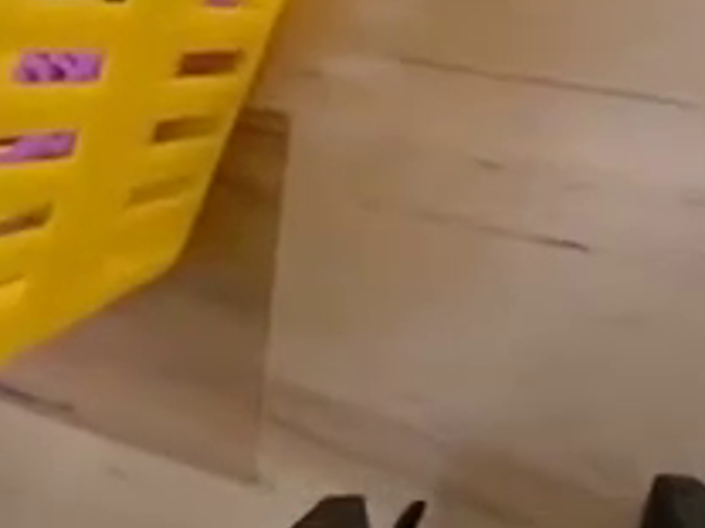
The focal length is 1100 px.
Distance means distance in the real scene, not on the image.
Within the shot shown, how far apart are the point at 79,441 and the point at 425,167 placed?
0.193ft

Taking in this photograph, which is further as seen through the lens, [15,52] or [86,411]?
[86,411]

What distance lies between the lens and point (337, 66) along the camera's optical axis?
0.112 metres

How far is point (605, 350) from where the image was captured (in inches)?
3.97

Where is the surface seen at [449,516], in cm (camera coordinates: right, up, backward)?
(1.0, -2.6, -11.1)

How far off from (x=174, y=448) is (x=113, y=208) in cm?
4.0

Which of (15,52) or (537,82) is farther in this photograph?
(537,82)

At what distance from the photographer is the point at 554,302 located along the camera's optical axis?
0.337 ft

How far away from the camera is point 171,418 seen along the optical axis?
12.8 centimetres

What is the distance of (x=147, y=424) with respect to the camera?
130 mm

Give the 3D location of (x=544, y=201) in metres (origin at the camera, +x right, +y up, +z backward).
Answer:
(0.018, 0.006, -0.102)

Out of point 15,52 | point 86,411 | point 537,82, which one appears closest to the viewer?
point 15,52

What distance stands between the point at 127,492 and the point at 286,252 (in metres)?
0.039

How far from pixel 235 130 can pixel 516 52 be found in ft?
0.106

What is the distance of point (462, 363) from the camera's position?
0.356ft

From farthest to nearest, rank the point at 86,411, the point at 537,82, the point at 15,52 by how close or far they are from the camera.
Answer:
the point at 86,411, the point at 537,82, the point at 15,52

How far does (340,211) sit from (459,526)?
0.035 metres

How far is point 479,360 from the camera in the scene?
107mm

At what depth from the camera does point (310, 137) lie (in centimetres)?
11.4

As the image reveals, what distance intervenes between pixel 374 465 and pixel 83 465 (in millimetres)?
42

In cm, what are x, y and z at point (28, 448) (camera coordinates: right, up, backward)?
(-4.1, -2.4, -14.1)

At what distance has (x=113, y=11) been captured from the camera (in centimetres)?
8.4
